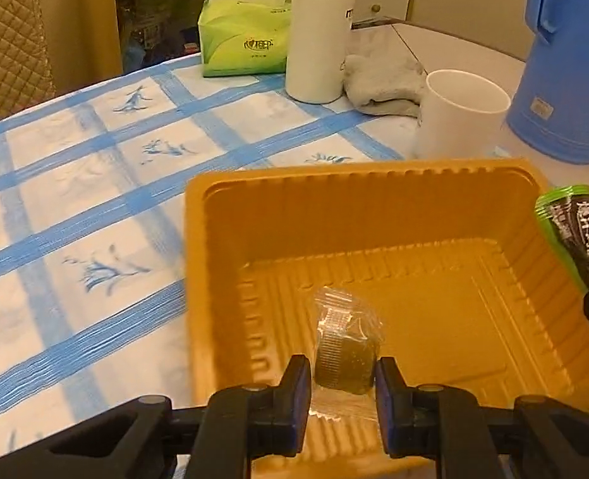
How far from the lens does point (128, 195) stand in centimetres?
40.7

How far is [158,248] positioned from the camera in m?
0.363

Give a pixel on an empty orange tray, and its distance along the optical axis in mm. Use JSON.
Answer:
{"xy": [206, 257], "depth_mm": 271}

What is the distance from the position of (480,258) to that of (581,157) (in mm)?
248

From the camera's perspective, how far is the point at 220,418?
0.087m

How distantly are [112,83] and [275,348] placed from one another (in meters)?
0.437

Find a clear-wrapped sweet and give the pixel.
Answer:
(345, 348)

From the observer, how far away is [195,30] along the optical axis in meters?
1.285

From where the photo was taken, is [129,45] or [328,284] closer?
[328,284]

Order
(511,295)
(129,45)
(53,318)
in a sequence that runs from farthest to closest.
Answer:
(129,45) → (511,295) → (53,318)

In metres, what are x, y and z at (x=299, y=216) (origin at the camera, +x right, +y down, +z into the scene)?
(0.004, -0.017, 0.341)

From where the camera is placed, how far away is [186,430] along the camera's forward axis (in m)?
0.093

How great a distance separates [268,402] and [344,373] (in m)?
0.056

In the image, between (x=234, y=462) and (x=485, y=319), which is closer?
(x=234, y=462)

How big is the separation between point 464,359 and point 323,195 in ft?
0.500

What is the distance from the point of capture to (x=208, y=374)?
0.217 meters

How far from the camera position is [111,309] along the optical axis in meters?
0.320

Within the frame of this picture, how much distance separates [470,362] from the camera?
0.298m

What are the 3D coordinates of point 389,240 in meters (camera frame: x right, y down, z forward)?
(0.075, 0.000, 0.367)
